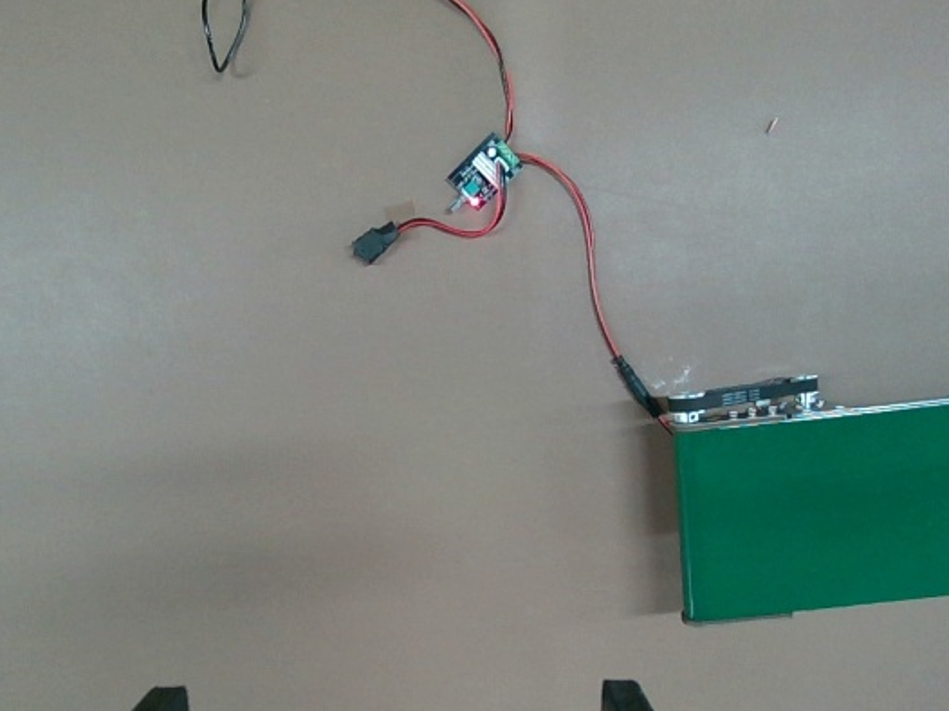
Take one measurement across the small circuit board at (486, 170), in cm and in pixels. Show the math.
Real size: about 6.3 cm
Opposite edges: (450, 207), (508, 148)
Apparent size = sqrt((508 - 450)^2 + (207 - 148)^2) = 83 px
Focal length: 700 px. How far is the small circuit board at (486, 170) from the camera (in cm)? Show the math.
Distance from the camera = focal length * real size / apparent size = 700 * 6.3 / 83 = 53.1 cm
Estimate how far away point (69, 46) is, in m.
0.54
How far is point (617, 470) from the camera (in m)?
0.59
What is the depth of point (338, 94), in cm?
54.2
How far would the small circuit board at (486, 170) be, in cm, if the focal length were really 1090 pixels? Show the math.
Distance from the camera = focal length * real size / apparent size = 1090 * 6.3 / 83 = 82.7 cm
